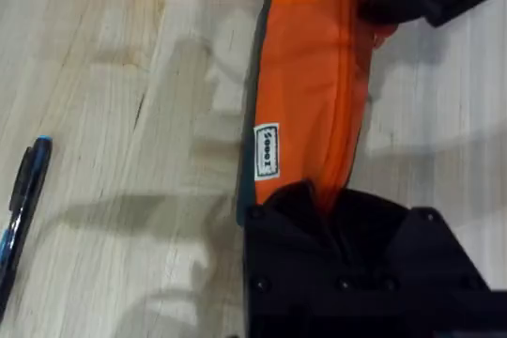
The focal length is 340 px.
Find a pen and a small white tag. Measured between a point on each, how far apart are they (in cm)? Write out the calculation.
Pen: at (37, 156), depth ≈ 24.5 cm
Small white tag: at (266, 130), depth ≈ 21.2 cm
Offset across the image ≈ 16.2 cm
Depth offset = 24.5 - 21.2 = 3.3 cm
Straight-line distance = √(offset across the image² + depth offset²) = √(16.2² + 3.3²) = 16.5 cm
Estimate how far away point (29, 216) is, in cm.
24.1
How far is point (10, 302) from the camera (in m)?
0.230
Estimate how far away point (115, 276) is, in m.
0.241
